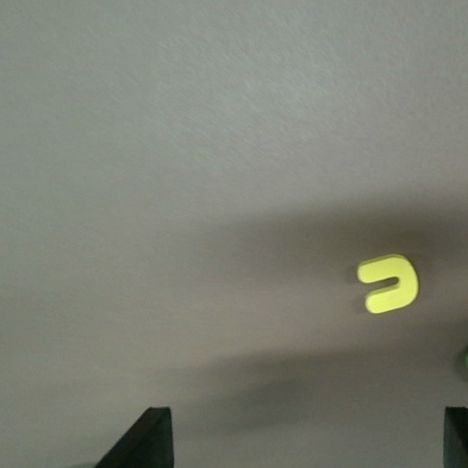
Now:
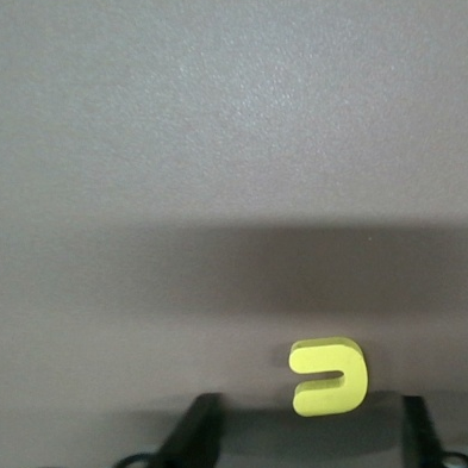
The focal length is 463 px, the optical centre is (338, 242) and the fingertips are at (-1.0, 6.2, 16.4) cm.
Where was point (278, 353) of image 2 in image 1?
[349, 273]
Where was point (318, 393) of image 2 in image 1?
[383, 295]
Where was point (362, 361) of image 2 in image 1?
[411, 267]
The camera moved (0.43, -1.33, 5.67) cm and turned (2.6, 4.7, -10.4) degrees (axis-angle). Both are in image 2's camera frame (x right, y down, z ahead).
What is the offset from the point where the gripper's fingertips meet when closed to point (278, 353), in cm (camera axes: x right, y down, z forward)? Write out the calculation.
Same point in image 1: (349, 273)
Lens distortion: small
Corrected for the turn = (349, 273) rotated by (-2.6, -4.7, 10.4) degrees = (303, 292)
Disparity in y = 292 - 353 = -61 px
Pixels from centre = 292 - 242 = 50 px
Depth = (focal length · move down - pixels from centre · move ahead) / disparity = (463 · (-1.33) - 50 · 5.67) / (-61) = (-615.79 - 283.5) / (-61) = -899.29 / (-61) = 14.7 cm
Right of the camera = (x - centre x) · depth / focal length = (278 - 338) · 14.7 / 463 = -1.9 cm
Down from the camera = (y - centre y) · depth / focal length = (353 - 242) · 14.7 / 463 = 3.5 cm
From the fingertips = (right, down, depth) - fingertips = (-1.9, 3.5, 14.7) - (-1.0, 6.2, 16.4) = (-0.9, -2.7, -1.7) cm
Between the fingers? no
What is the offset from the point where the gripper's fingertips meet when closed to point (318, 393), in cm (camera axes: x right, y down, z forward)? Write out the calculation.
Same point in image 1: (383, 295)
Lens distortion: small
Corrected for the turn = (383, 295) rotated by (-2.6, -4.7, 10.4) degrees = (333, 320)
Disparity in y = 320 - 393 = -73 px
Pixels from centre = 320 - 242 = 78 px
Depth = (focal length · move down - pixels from centre · move ahead) / disparity = (463 · (-1.33) - 78 · 5.67) / (-73) = (-615.79 - 442.26) / (-73) = -1058.05 / (-73) = 14.5 cm
Right of the camera = (x - centre x) · depth / focal length = (318 - 338) · 14.5 / 463 = -0.6 cm
Down from the camera = (y - centre y) · depth / focal length = (393 - 242) · 14.5 / 463 = 4.7 cm
From the fingertips = (right, down, depth) - fingertips = (-0.6, 4.7, 14.5) - (-1.0, 6.2, 16.4) = (0.4, -1.5, -1.9) cm
Between the fingers? maybe
